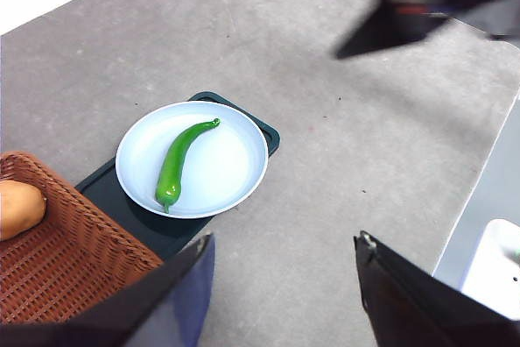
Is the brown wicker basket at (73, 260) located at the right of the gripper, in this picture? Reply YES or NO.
NO.
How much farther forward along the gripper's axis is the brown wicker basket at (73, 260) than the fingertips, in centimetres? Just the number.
27.2
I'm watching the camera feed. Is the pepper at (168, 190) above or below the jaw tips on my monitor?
Above.
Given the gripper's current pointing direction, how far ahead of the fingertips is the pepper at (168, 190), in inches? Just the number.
13.3
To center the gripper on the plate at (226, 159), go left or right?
left
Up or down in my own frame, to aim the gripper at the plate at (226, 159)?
down
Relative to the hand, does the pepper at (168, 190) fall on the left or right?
left
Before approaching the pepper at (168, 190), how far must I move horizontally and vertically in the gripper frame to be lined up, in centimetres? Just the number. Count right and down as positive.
-14.7, 13.1
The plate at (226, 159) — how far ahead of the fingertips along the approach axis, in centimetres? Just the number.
42.2
